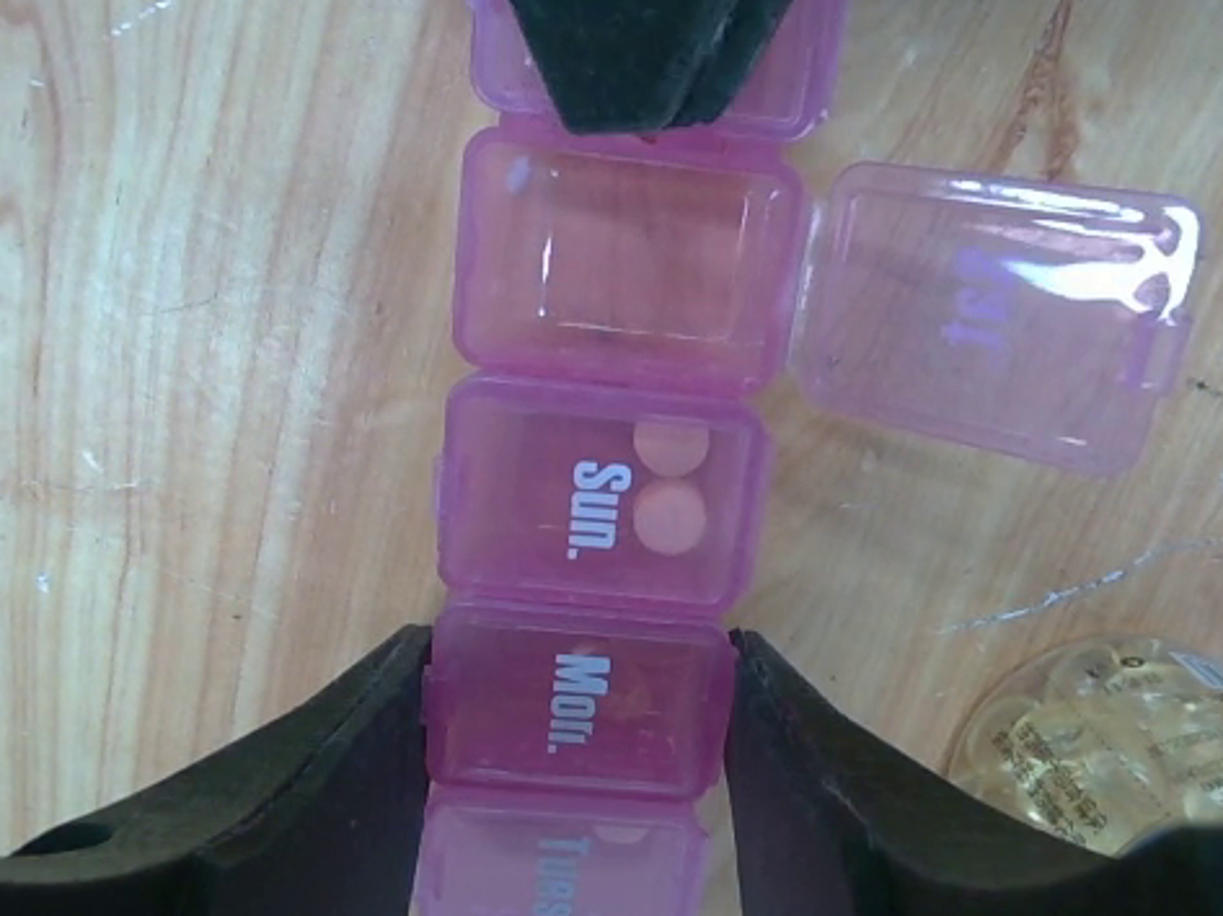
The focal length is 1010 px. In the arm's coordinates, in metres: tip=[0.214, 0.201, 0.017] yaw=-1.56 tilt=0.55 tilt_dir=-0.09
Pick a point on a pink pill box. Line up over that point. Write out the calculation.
Pink pill box: at (531, 878)
Where the gripper would land: (579, 656)
Error right in the picture ≈ -0.007 m
Error up in the picture ≈ -0.025 m
Picture right, in the arm's axes = (cos(yaw), sin(yaw)) = (cos(-1.56), sin(-1.56)) = (0.011, -1.000)
Picture up, in the arm's axes = (-sin(yaw), cos(yaw)) = (1.000, 0.011)
Move = error right × picture right + error up × picture up = -0.007 × (0.011, -1.000) + (-0.025) × (1.000, 0.011) = (-0.025, 0.007) m
Goal = tip + move = (0.214, 0.201) + (-0.025, 0.007) = (0.189, 0.208) m
Distance to move = √((-0.025)² + 0.007²) = 0.026 m
Lined up already (within 0.02 m)? 0.026 ≥ 0.02, so no
